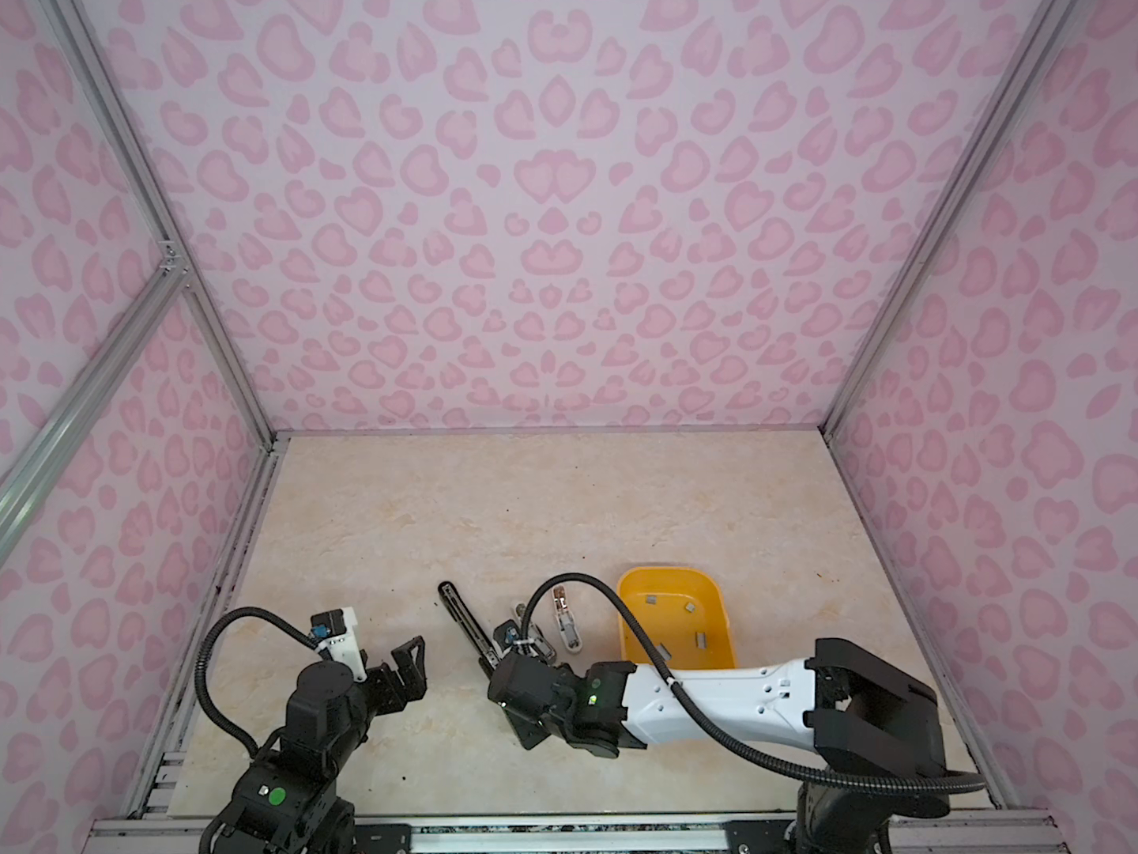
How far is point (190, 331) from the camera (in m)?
1.01
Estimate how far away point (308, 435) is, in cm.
124.8
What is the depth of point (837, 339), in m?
1.11
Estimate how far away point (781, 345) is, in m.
1.12
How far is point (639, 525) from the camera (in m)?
1.08
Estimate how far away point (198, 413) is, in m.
1.04
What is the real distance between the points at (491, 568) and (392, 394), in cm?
42.3
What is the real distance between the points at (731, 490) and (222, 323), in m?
0.99
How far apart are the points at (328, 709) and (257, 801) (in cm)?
10.0
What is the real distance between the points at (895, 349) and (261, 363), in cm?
117.7
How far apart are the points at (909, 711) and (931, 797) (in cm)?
6.4
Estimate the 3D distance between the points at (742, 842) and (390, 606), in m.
0.61
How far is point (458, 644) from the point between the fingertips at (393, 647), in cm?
14.9
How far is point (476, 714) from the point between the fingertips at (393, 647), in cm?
16.8
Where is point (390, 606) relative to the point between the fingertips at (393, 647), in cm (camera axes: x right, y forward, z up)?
-4.1, 17.1, 2.1
